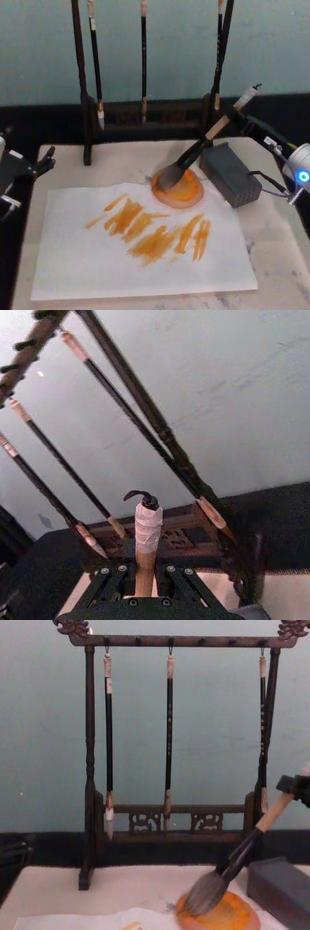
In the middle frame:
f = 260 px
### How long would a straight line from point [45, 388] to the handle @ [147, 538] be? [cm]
43.2 cm

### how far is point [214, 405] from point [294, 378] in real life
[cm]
9.8 cm

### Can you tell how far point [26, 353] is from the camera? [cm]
22.6 cm

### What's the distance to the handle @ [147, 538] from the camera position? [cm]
13.6 cm

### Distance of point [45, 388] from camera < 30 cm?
No

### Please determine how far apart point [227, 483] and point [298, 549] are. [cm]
16.1 cm

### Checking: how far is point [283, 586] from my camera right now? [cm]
27.3 cm

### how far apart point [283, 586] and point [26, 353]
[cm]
34.4 cm

